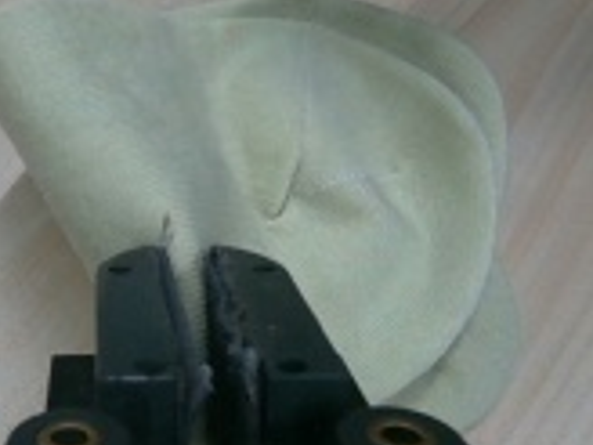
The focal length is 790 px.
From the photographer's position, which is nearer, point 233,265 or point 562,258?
point 233,265

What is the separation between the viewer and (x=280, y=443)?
2.91 inches

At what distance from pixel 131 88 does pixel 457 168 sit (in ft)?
0.230

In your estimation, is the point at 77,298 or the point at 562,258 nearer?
the point at 77,298

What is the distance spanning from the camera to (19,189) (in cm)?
14.7

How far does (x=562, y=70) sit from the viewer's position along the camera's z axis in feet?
0.685

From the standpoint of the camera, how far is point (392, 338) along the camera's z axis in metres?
0.134

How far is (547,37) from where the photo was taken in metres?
0.213

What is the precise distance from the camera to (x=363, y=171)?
149 mm

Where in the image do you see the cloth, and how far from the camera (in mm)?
(294,150), 146 mm

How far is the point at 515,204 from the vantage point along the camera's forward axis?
7.27 inches

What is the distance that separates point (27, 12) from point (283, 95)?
0.067 metres

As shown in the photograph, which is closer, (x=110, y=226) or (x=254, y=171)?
(x=110, y=226)

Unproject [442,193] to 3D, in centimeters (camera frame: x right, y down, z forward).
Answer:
(2.5, -0.5, 14.8)

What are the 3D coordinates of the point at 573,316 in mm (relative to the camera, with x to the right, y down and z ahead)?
(55, 20, 176)

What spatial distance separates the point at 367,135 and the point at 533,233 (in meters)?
0.050

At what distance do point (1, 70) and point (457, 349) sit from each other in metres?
0.102

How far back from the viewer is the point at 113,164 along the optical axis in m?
0.095
